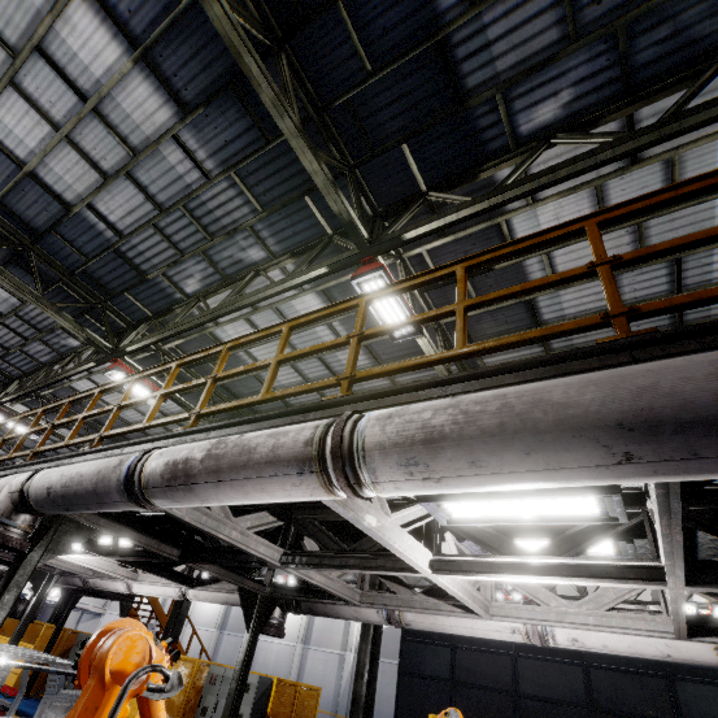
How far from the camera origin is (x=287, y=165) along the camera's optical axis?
7.19 metres

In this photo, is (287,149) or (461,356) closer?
(461,356)

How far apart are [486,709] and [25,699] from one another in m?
15.7

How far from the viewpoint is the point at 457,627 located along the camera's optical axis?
563 centimetres

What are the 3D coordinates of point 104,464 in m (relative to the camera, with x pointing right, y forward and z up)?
(-2.29, 3.61, -0.95)

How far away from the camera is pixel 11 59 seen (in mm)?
6532

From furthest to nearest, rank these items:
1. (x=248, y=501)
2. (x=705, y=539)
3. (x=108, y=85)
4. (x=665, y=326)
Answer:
(x=665, y=326) → (x=108, y=85) → (x=705, y=539) → (x=248, y=501)

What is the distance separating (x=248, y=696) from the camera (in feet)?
36.2

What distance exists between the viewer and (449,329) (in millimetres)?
9538

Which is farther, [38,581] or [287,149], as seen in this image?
[38,581]

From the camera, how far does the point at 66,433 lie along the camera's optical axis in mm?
18096

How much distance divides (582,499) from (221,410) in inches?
135

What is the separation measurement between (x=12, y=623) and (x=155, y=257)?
19.6 metres

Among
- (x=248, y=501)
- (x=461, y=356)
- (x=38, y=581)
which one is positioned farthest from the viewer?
(x=38, y=581)

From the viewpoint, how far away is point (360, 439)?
2249 mm

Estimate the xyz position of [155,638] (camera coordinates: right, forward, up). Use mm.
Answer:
(-1341, 2596, -1839)

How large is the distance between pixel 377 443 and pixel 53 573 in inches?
531

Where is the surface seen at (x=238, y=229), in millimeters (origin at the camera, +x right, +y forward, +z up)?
(-2391, 8236, 2542)

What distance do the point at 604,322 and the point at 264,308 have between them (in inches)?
322

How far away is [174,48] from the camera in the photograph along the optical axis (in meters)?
6.12

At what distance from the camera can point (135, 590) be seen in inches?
366

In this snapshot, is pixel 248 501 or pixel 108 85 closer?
pixel 248 501

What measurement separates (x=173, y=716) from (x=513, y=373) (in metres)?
14.6
